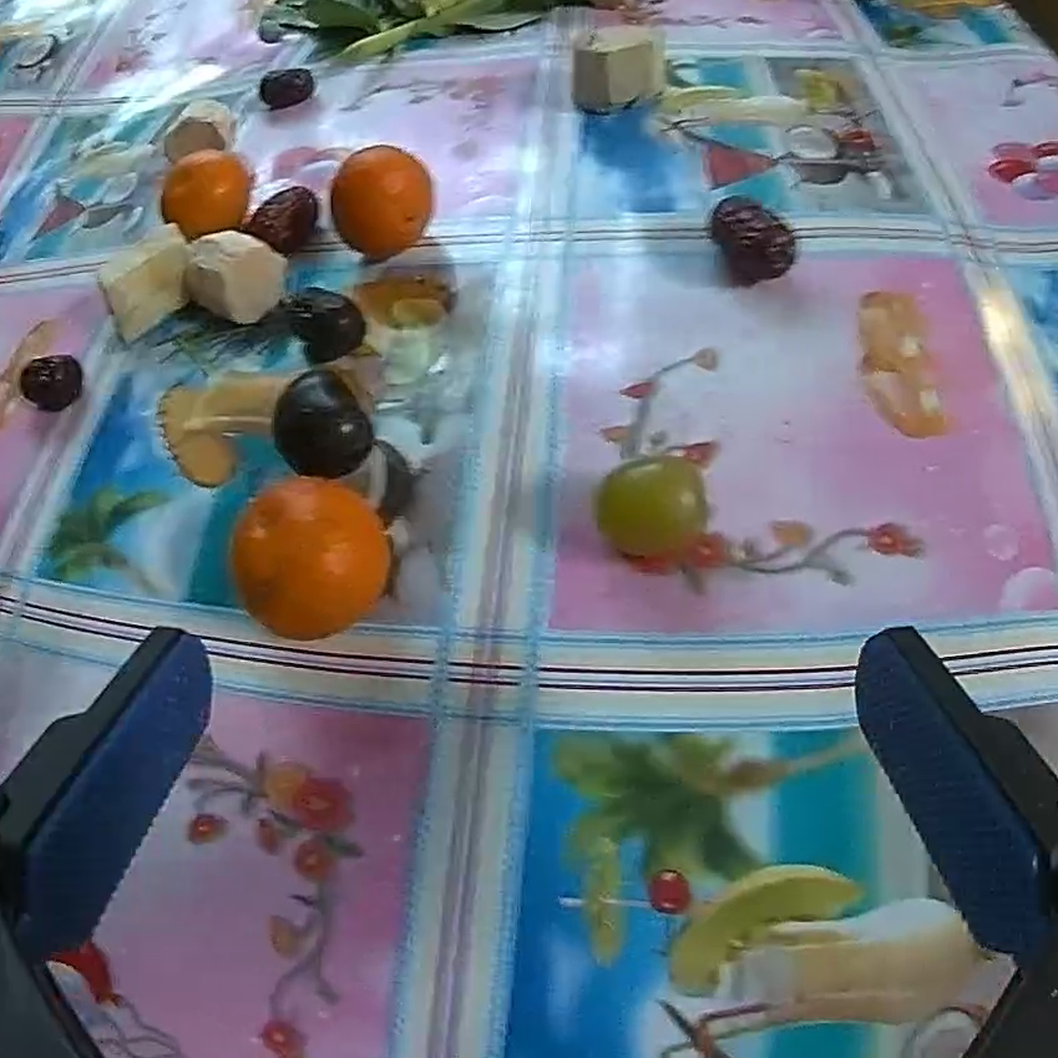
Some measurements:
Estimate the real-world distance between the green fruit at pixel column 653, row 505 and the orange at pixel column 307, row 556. 7.1 cm
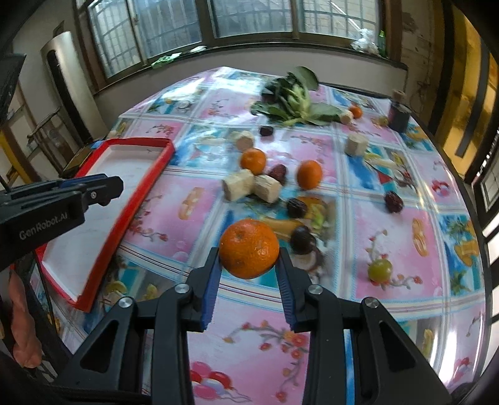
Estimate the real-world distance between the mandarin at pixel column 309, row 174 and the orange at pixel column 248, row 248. 13.1 cm
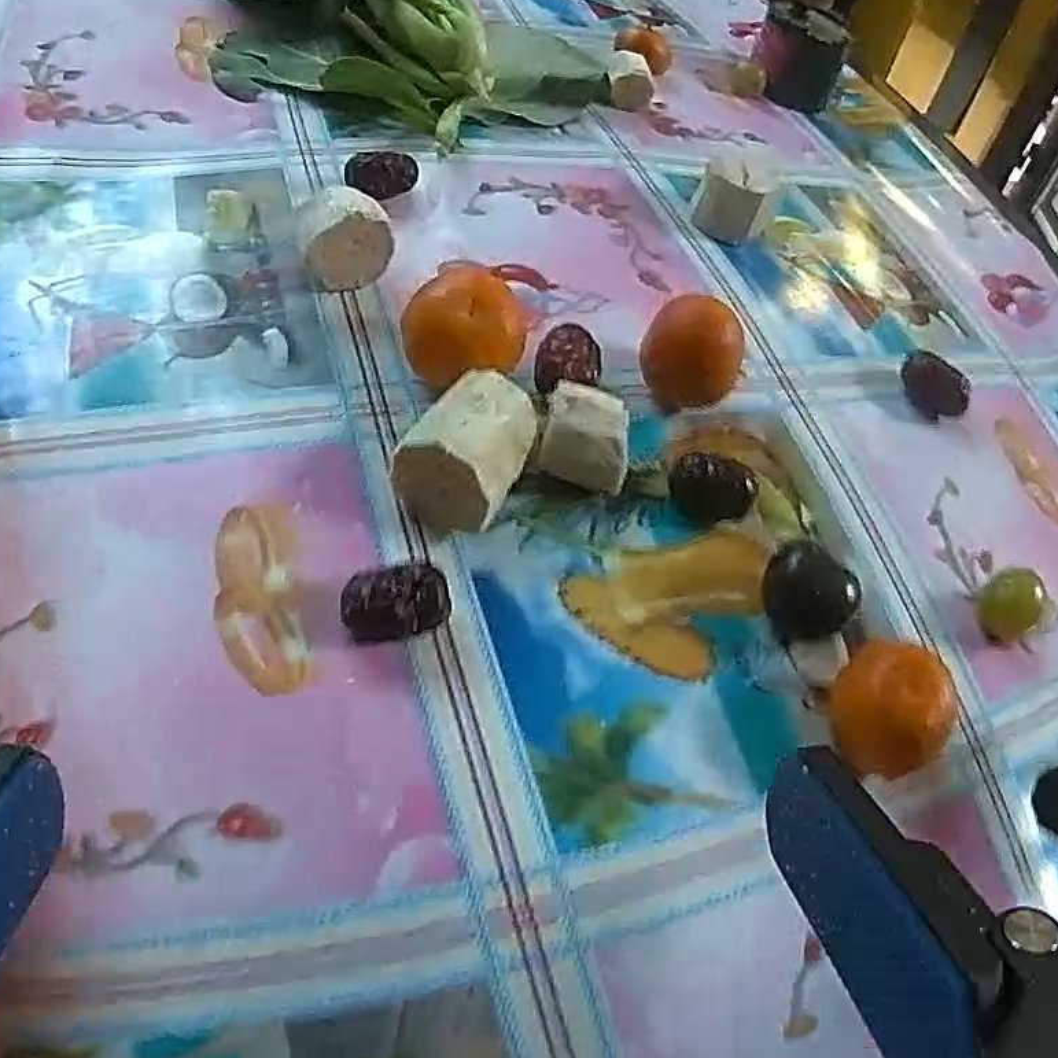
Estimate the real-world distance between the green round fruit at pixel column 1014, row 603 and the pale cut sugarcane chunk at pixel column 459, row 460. 17.7 cm
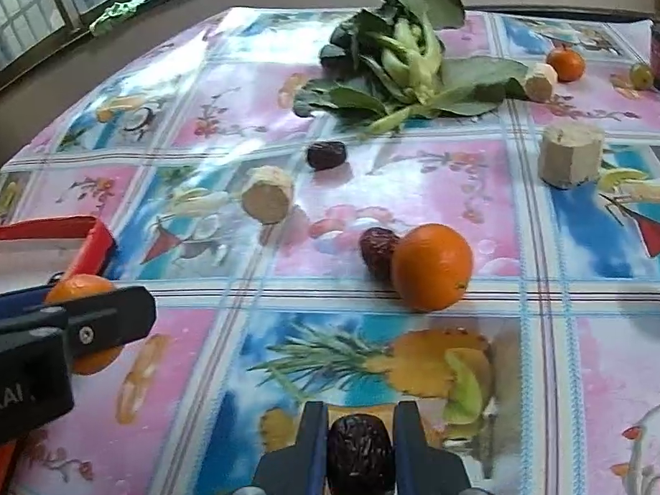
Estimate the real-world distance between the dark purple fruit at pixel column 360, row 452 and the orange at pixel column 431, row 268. 8.1 cm
